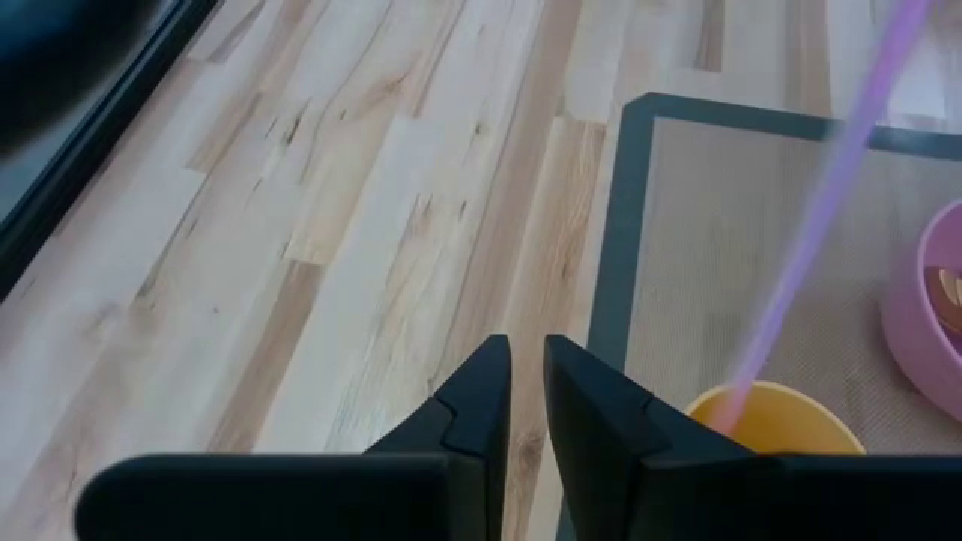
1. Along the line the hand is pointing, how far ahead of the fingertips does the thin translucent pink utensil lie?
1) 11.6 inches
2) 22.6 inches
3) 3.1 inches
4) 6.0 inches
1
2. L/R offset to the thin translucent pink utensil from the tips?
1) 11.0 inches right
2) 11.0 inches left
1
3. In the gripper frame, how far must I translate up or down so I'm aligned with the thin translucent pink utensil? Measure in inches.
0.5 inches up
